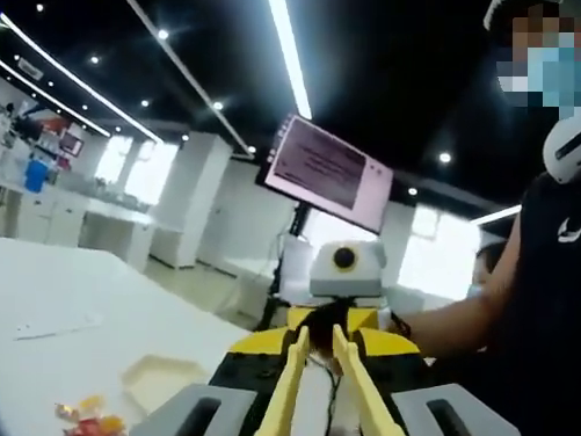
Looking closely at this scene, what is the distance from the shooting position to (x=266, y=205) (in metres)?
5.011

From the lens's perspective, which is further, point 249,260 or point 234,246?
point 234,246

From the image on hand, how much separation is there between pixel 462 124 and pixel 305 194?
253.4 centimetres

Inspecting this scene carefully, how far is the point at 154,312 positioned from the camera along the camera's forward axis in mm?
672

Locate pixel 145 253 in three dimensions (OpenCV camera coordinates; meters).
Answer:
(-1.984, 0.456, 2.891)

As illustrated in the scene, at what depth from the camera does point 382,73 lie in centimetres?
208.7

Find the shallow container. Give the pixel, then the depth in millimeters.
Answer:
(164, 379), 372 millimeters

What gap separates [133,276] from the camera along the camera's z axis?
0.894 m

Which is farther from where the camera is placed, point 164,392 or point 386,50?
point 386,50

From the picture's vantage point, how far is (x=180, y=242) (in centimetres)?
401.9

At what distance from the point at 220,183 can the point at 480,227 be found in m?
5.803

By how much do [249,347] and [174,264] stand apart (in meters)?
4.404

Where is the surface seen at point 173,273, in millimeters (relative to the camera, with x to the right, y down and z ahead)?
(-1958, 882, 3664)

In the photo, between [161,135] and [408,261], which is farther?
[161,135]

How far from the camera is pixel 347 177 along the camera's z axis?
1030mm

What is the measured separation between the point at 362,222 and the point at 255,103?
298.5 centimetres

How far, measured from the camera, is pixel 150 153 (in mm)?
4969

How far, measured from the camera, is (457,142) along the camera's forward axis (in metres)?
2.544
